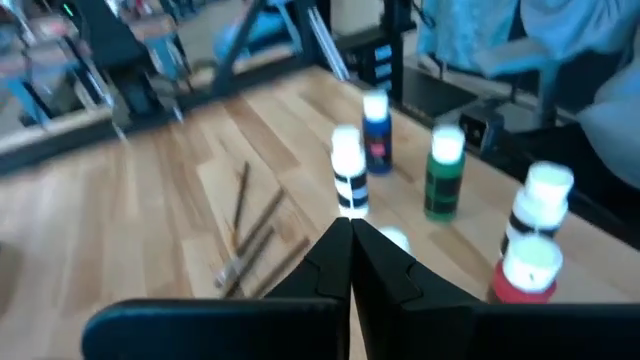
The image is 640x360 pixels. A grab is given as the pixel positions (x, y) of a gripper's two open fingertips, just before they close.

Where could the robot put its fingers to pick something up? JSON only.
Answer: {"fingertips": [[415, 160], [477, 165]]}

